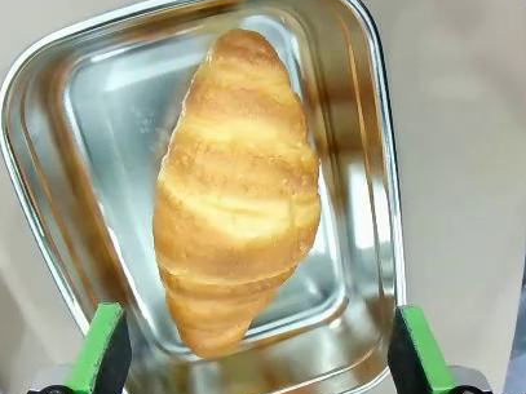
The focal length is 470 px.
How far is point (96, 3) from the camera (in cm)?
17.3
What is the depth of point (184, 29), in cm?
18.0
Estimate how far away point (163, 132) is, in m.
0.196
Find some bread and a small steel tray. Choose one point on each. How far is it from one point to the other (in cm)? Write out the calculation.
Bread: at (237, 189), depth ≈ 16.1 cm
Small steel tray: at (116, 98), depth ≈ 18.6 cm
Gap in the image plane ≈ 6.3 cm
Depth gap = 18.6 - 16.1 = 2.5 cm
Straight-line distance = √(gap in the image plane² + depth gap²) = √(6.3² + 2.5²) = 6.8 cm
